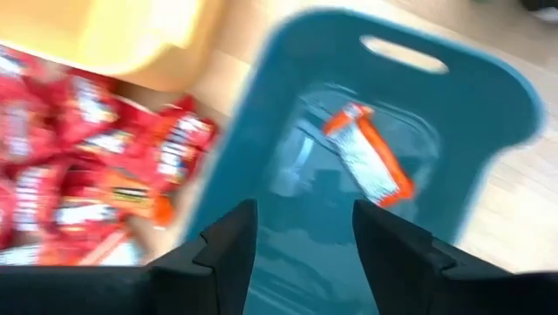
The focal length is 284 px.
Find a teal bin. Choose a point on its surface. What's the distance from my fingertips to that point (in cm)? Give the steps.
Where the fingertips would meet: at (308, 207), depth ≈ 10.9 cm
Teal bin: at (488, 105), depth ≈ 15.7 cm
Forward = object depth - fingertip depth = 15.7 - 10.9 = 4.8 cm
Right of the fingertips ≈ 10.6 cm
Down from the fingertips ≈ -4.8 cm
Distance = √(forward² + right² + down²) = √(4.8² + 10.6² + (-4.8)²) = 12.6 cm
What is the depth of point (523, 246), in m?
0.201
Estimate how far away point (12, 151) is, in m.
0.247
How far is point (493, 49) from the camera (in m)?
0.215
